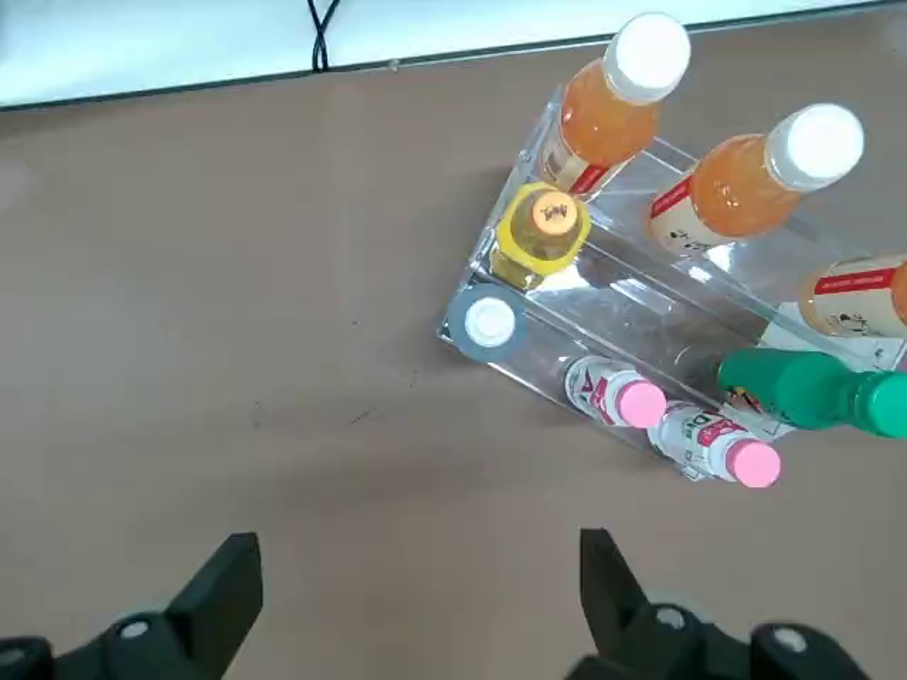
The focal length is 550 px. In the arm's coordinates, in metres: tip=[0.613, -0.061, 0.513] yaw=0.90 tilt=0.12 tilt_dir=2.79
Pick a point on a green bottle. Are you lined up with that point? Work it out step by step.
Green bottle: at (808, 390)
Going straight down, the gripper lands at: (465, 387)
Error right in the image ≈ 0.271 m
Error up in the image ≈ 0.016 m
Image right, in the arm's axes = (cos(yaw), sin(yaw)) = (cos(0.90), sin(0.90)) = (0.622, 0.783)
Image up, in the arm's axes = (-sin(yaw), cos(yaw)) = (-0.783, 0.622)
Move = error right × image right + error up × image up = 0.271 × (0.622, 0.783) + 0.016 × (-0.783, 0.622) = (0.156, 0.222) m
Target = tip + move = (0.613, -0.061) + (0.156, 0.222) = (0.769, 0.161) m
Length of the move = √(0.156² + 0.222²) = 0.271 m
Lined up (within 0.02 m)? 0.271 ≥ 0.02, so no
